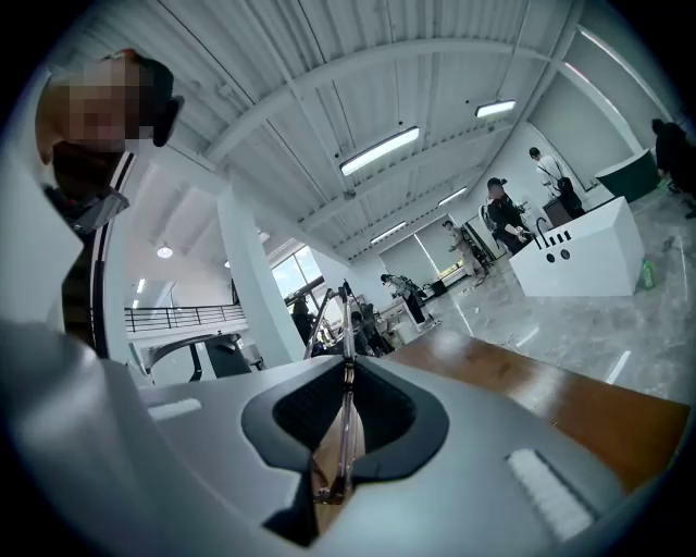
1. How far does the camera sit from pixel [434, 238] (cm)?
465.6
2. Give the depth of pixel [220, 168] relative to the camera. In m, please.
1.214
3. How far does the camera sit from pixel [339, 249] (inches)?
183.1
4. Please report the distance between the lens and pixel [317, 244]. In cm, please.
349.1
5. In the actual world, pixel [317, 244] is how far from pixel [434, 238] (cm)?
353.4
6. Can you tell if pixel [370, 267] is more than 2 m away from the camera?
yes
